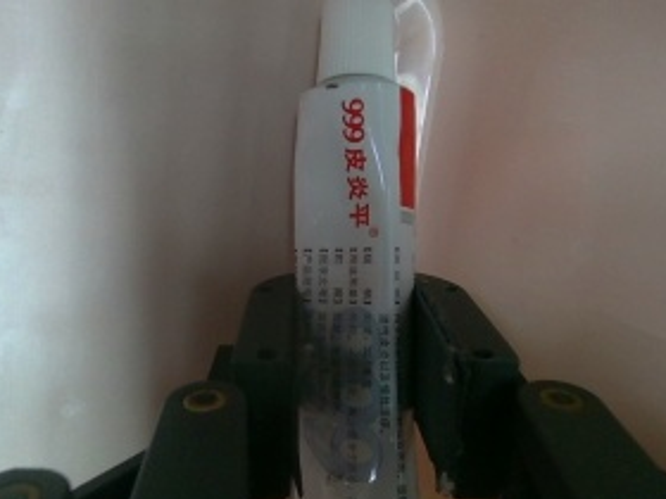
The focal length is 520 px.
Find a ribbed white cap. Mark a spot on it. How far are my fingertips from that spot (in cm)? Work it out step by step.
Where the fingertips would meet: pixel (348, 319), depth ≈ 11.4 cm
Ribbed white cap: pixel (355, 34), depth ≈ 8.9 cm
Forward = object depth - fingertip depth = 8.9 - 11.4 = -2.5 cm
Right of the fingertips ≈ -0.1 cm
Down from the fingertips ≈ -5.1 cm
Total distance = √(forward² + right² + down²) = √((-2.5)² + (-0.1)² + (-5.1)²) = 5.7 cm
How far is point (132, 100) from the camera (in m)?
0.097
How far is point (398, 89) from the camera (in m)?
0.089
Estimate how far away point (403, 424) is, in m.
0.096
